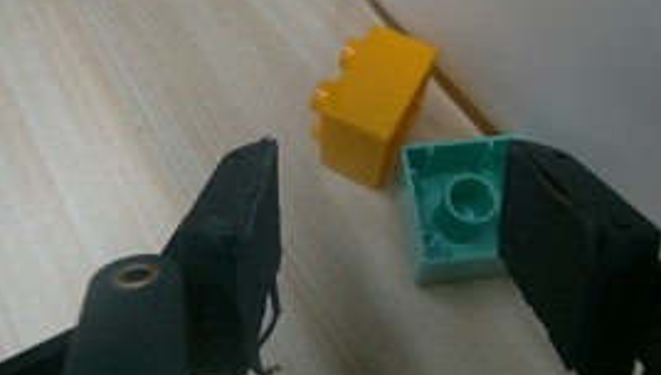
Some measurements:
Guess how far the spot at (452, 302) is from the lens. In cm, please. A rough figure will do.
14 cm
The spot at (452, 302) from the spot at (141, 85), distance in cm? A rough figure will do.
11 cm
I'm trying to tell which is farther from the camera, the spot at (141, 85) or the spot at (181, 250).
The spot at (141, 85)
Now find how far the spot at (464, 117) is from the spot at (193, 270). In cm, please. A rough figure will do.
12 cm
Depth of the spot at (149, 168) from the viewer in cm? A rough figure will do.
16 cm
Check whether the spot at (193, 270) lies at a greater depth than the spot at (321, 351). Write 1 for yes and 0 for no.
0
Compute the depth of the spot at (464, 117) in camera coordinates. In cm, please. A rough figure will do.
17 cm
